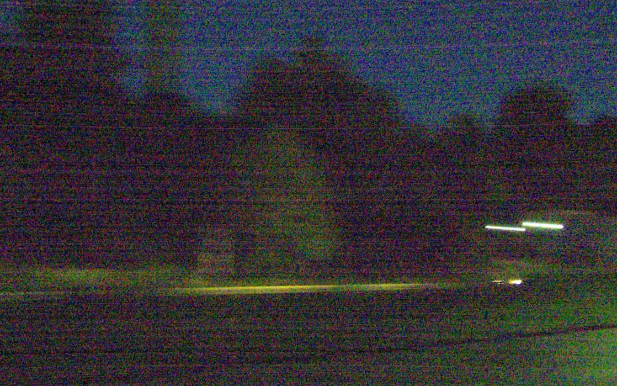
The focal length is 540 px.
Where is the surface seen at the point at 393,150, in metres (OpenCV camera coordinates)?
(5.21, -2.48, 34.56)

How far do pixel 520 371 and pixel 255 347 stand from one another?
2.46 m

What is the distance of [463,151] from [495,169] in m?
3.63

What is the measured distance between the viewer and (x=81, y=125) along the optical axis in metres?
30.3

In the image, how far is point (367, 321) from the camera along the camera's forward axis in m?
4.42

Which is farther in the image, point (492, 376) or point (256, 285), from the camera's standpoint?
point (256, 285)

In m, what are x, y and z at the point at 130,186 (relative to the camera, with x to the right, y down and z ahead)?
(-9.62, -0.32, 28.93)

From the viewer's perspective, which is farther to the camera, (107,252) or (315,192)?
(315,192)

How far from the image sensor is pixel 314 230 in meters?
29.0

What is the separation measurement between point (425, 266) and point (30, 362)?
34.0m

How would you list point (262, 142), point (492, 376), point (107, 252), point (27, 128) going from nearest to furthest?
1. point (492, 376)
2. point (107, 252)
3. point (27, 128)
4. point (262, 142)

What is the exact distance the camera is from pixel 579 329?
5.63 metres

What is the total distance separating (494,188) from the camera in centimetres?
4399

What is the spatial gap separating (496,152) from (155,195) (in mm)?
30624

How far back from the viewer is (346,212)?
37238 mm

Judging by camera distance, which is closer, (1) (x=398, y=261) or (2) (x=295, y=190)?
(2) (x=295, y=190)

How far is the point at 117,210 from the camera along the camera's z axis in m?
25.6

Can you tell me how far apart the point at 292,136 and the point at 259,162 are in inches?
86.8

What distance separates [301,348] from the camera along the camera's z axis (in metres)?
3.62

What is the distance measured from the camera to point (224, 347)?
3.44 metres

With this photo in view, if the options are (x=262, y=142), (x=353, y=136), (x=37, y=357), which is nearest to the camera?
(x=37, y=357)

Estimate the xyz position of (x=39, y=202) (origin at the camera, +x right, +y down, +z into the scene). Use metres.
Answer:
(-13.64, 0.43, 26.73)

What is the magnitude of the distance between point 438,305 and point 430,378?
105 centimetres
